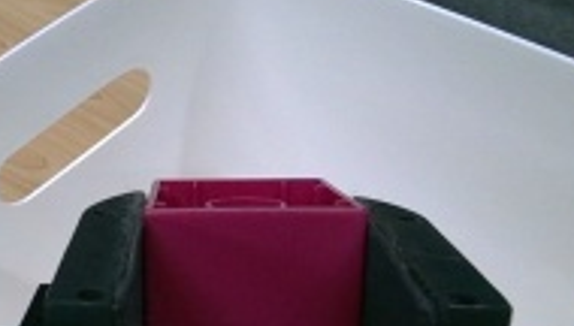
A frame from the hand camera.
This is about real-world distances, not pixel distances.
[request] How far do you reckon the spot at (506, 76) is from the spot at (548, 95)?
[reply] 1.4cm
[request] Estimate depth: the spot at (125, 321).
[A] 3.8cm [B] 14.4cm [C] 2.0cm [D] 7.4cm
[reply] [D]
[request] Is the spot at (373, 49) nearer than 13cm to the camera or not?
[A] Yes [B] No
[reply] [B]
